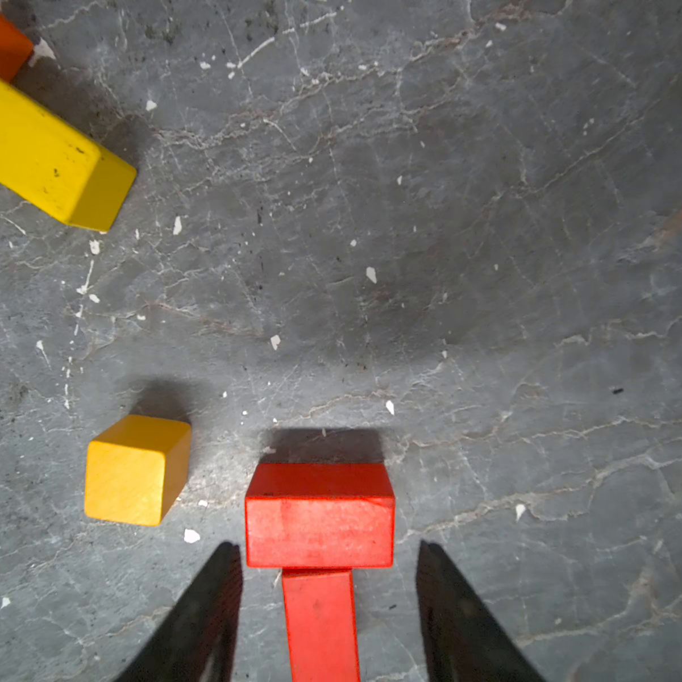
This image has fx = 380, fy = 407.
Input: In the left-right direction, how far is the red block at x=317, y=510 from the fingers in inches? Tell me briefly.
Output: It comes to 0.4 inches left.
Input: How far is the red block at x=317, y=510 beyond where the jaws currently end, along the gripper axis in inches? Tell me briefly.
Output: 1.8 inches more.
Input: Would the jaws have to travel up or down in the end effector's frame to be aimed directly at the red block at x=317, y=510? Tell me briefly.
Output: It's down.
